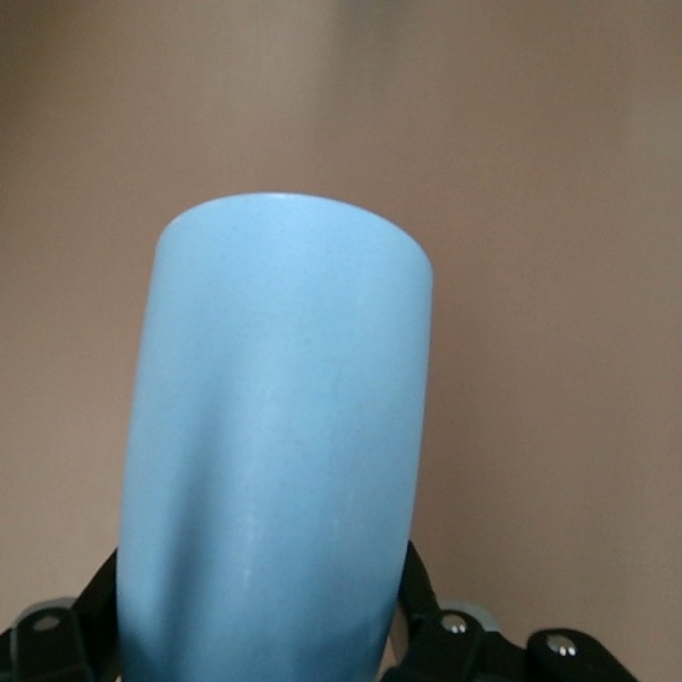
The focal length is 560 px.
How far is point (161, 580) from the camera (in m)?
0.105
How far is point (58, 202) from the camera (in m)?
0.502
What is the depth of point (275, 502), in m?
0.101
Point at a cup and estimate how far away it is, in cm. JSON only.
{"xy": [276, 461], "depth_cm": 10.2}
